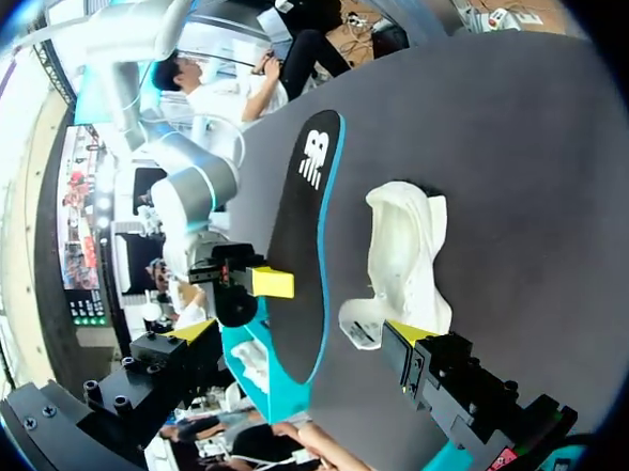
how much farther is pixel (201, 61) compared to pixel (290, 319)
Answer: 1835 millimetres farther.
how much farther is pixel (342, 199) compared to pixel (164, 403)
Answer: 418 millimetres farther.
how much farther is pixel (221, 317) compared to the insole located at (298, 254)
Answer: 73 millimetres farther.
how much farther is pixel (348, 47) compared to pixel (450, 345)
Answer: 1252 millimetres farther.
